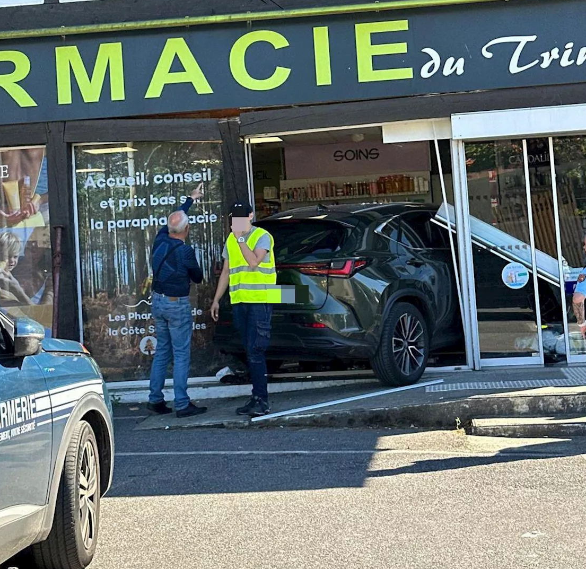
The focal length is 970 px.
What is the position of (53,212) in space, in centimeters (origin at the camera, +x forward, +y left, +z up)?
(1118, 277, 83)

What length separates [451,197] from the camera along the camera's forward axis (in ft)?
39.5

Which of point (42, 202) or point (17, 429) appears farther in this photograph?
point (42, 202)

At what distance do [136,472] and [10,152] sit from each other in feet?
17.9

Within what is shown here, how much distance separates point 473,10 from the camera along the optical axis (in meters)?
10.8

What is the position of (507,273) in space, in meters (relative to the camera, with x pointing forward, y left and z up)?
(11.03, -2.44, 0.13)

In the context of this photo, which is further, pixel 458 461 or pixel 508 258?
pixel 508 258

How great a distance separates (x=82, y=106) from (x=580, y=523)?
7.62 meters

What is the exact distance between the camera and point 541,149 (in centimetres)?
1096

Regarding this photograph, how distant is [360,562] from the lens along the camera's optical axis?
196 inches

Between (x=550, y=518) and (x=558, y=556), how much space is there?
0.70 meters

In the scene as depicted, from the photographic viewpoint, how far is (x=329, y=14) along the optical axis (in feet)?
35.6

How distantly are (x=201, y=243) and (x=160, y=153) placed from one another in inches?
45.1

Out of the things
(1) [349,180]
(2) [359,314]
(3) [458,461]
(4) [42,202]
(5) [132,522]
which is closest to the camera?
(5) [132,522]

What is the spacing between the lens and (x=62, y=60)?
11.0 m

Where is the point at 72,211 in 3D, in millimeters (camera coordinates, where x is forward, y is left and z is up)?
(11233, 2556, 848)

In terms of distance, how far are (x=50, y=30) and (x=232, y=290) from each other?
13.3 feet

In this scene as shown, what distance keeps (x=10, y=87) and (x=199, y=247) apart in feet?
9.30

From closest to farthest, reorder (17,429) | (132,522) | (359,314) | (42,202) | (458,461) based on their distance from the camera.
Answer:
(17,429) → (132,522) → (458,461) → (359,314) → (42,202)

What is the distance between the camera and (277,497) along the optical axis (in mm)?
6400

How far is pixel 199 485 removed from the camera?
22.3 ft

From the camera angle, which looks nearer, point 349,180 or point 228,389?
point 228,389

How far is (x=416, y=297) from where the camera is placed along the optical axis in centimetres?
1036
